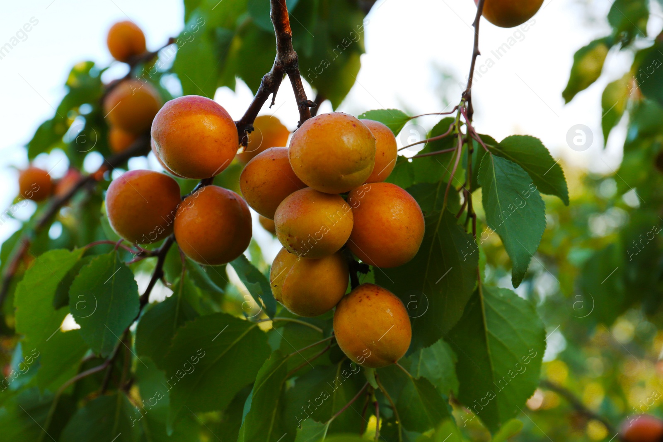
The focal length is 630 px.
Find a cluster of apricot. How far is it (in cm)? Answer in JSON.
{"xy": [335, 227], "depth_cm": 28.1}
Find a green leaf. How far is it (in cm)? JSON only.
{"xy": [498, 354], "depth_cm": 36.5}
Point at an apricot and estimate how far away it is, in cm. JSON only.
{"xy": [195, 136], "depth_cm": 30.6}
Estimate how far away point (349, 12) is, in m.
0.462
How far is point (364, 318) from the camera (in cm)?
28.9
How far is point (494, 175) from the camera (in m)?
0.325
